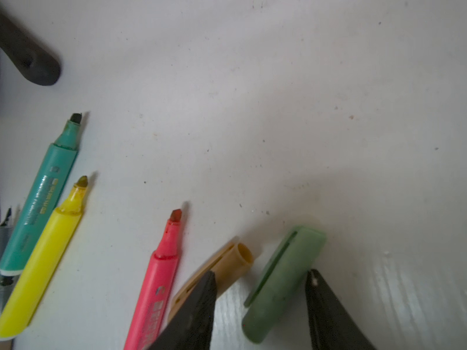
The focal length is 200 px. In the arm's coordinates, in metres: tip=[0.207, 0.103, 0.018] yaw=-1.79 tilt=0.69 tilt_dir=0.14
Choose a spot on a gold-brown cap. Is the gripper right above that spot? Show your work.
Gold-brown cap: at (232, 267)
Spot straight below the gripper: (261, 279)
Error right in the picture ≈ -0.013 m
Error up in the picture ≈ 0.005 m
Picture right, in the arm's axes = (cos(yaw), sin(yaw)) = (cos(-1.79), sin(-1.79)) = (-0.217, -0.976)
Picture up, in the arm's axes = (-sin(yaw), cos(yaw)) = (0.976, -0.217)
Move = error right * picture right + error up * picture up = -0.013 * (-0.217, -0.976) + 0.005 * (0.976, -0.217) = (0.008, 0.012) m
Target = tip + move = (0.207, 0.103) + (0.008, 0.012) = (0.215, 0.115) m
Distance to move = sqrt(0.008^2 + 0.012^2) = 0.014 m
Lined up (within 0.02 m)? 0.014 < 0.02, so yes
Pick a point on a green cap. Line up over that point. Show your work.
Green cap: at (284, 282)
Spot straight below the gripper: (261, 279)
Error right in the picture ≈ 0.012 m
Error up in the picture ≈ 0.001 m
Picture right, in the arm's axes = (cos(yaw), sin(yaw)) = (cos(-1.79), sin(-1.79)) = (-0.217, -0.976)
Picture up, in the arm's axes = (-sin(yaw), cos(yaw)) = (0.976, -0.217)
Move = error right * picture right + error up * picture up = 0.012 * (-0.217, -0.976) + 0.001 * (0.976, -0.217) = (-0.002, -0.012) m
Target = tip + move = (0.207, 0.103) + (-0.002, -0.012) = (0.205, 0.091) m
Distance to move = sqrt((-0.002)^2 + (-0.012)^2) = 0.012 m
Already lined up (within 0.02 m)? 0.012 < 0.02, so yes
